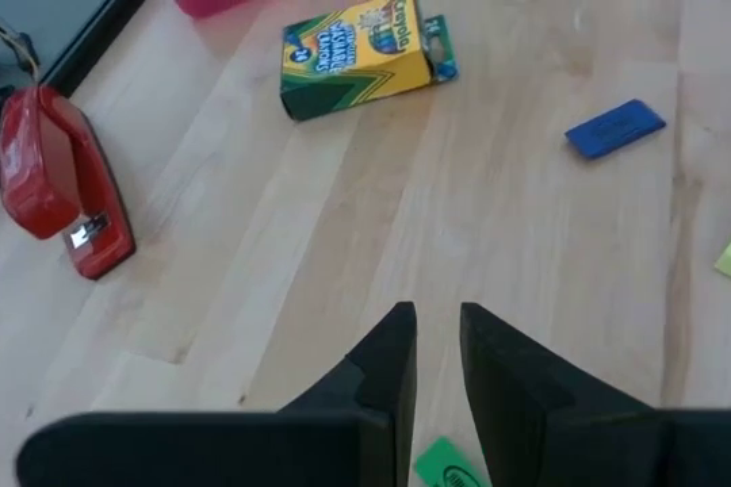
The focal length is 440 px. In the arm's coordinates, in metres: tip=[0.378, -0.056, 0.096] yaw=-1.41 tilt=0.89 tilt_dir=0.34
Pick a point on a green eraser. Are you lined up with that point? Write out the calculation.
Green eraser: at (451, 466)
Going straight down, the gripper lands at: (468, 399)
Error right in the image: about -0.008 m
Error up in the image: about -0.027 m
Image right, in the arm's axes = (cos(yaw), sin(yaw)) = (cos(-1.41), sin(-1.41)) = (0.160, -0.987)
Image up, in the arm's axes = (-sin(yaw), cos(yaw)) = (0.987, 0.160)
Move = error right * image right + error up * image up = -0.008 * (0.160, -0.987) + (-0.027) * (0.987, 0.160) = (-0.028, 0.004) m
Goal = tip + move = (0.378, -0.056) + (-0.028, 0.004) = (0.350, -0.052) m
Distance to move = sqrt((-0.028)^2 + 0.004^2) = 0.028 m
Lined up (within 0.02 m)? 0.028 >= 0.02, so no
